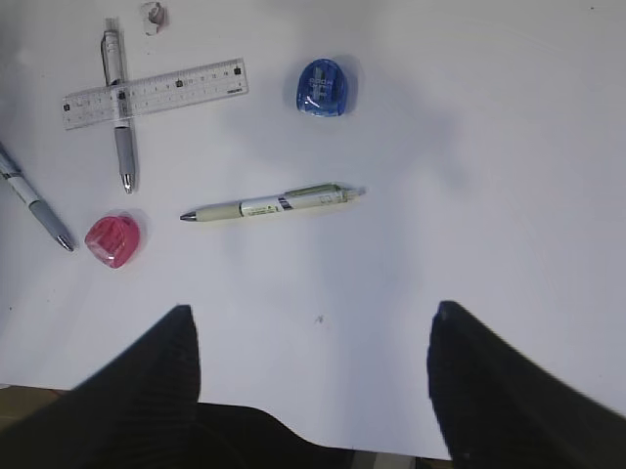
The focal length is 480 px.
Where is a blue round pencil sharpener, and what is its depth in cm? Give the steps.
Position in the image: (323, 87)
Edges: (321, 59), (321, 115)
Size in the image = 115 - 59 = 56 px
Real size ≈ 4.1 cm
Depth = focal length · real size / size in the image = 480 · 4.1 / 56 = 35.1 cm
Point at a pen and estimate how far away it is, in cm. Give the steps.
Position in the image: (325, 194)
Edges: (181, 218), (361, 188)
Size in the image = √((361 - 181)² + (218 - 188)²) = 182 px
Real size ≈ 14.8 cm
Depth = focal length · real size / size in the image = 480 · 14.8 / 182 = 39.0 cm
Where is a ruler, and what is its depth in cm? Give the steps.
Position in the image: (218, 80)
Edges: (150, 77), (157, 110)
Size in the image = √((157 - 150)² + (110 - 77)²) = 34 px
Real size ≈ 2.8 cm
Depth = focal length · real size / size in the image = 480 · 2.8 / 34 = 39.5 cm
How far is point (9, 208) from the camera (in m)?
0.440
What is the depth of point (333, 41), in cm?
37.2
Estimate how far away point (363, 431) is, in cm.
36.5
